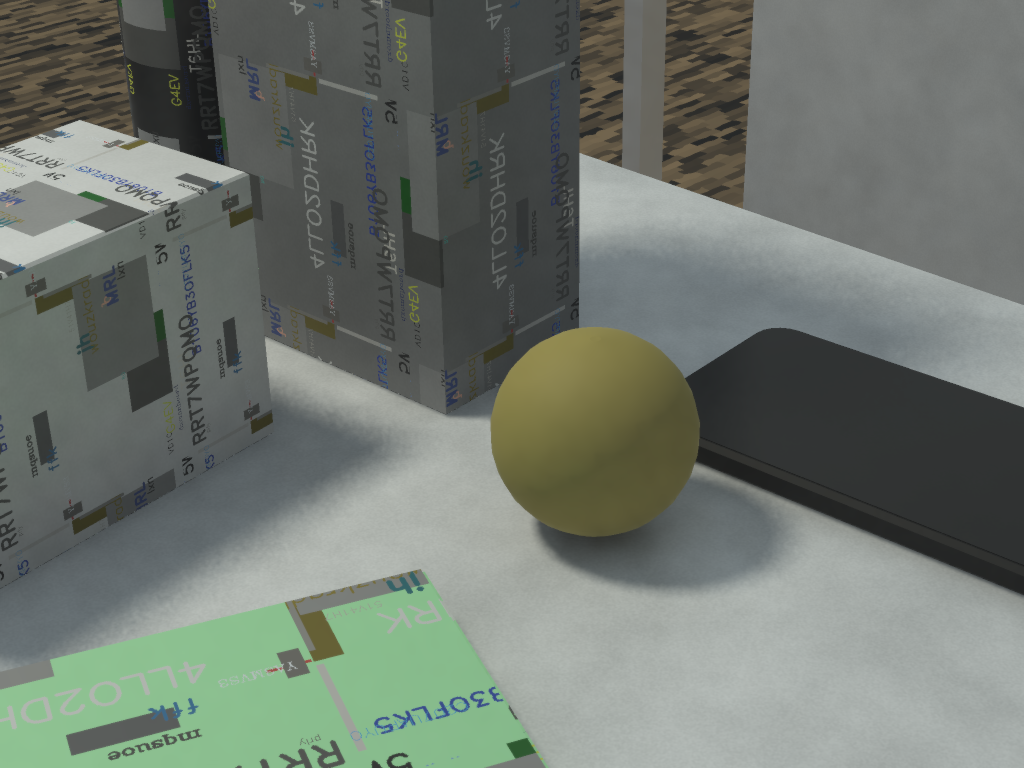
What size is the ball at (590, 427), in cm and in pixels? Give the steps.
True size ≈ 5.3 cm
Opposite edges: (521, 358), (668, 505)
Size in pixels = √((668 - 521)² + (505 - 358)²) = 208 px
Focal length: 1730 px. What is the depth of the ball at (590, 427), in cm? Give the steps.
Depth = focal length · true size / size in pixels = 1730 · 5.3 / 208 = 44.1 cm
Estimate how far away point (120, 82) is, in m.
3.62
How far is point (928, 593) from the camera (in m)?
0.43
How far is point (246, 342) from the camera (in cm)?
48.3
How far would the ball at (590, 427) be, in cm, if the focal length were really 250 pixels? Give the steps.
Depth = focal length · true size / size in pixels = 250 · 5.3 / 208 = 6.4 cm
